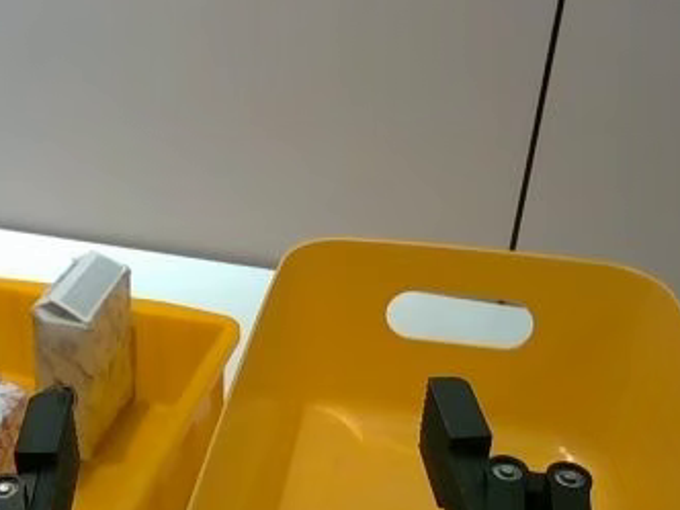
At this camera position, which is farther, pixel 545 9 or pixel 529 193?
pixel 529 193

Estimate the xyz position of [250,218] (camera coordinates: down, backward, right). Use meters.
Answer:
(-0.030, -0.670, -0.075)

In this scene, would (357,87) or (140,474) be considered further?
(357,87)

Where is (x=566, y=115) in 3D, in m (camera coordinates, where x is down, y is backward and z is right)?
(-0.094, -0.593, 0.153)

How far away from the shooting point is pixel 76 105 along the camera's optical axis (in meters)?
0.650

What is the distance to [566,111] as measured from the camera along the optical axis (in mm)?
592

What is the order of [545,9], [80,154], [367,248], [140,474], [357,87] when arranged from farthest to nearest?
[80,154], [357,87], [545,9], [367,248], [140,474]

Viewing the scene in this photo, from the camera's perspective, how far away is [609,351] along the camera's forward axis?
47.0cm

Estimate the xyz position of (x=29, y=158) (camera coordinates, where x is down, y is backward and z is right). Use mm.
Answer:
(-85, -679, -269)

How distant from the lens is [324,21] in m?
0.588

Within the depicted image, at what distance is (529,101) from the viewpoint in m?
0.592

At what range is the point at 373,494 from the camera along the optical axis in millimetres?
448

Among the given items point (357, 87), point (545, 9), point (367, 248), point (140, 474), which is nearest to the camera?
point (140, 474)

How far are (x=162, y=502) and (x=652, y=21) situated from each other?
427 mm

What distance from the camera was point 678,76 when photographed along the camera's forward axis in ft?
1.871

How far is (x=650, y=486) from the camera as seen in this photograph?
0.417m

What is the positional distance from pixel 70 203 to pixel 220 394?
0.322 meters

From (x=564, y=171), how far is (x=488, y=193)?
0.054 metres

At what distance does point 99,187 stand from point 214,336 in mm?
279

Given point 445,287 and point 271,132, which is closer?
point 445,287

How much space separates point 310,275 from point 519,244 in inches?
9.27

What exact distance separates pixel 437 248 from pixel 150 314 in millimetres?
168

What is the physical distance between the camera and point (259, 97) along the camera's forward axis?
0.621 meters
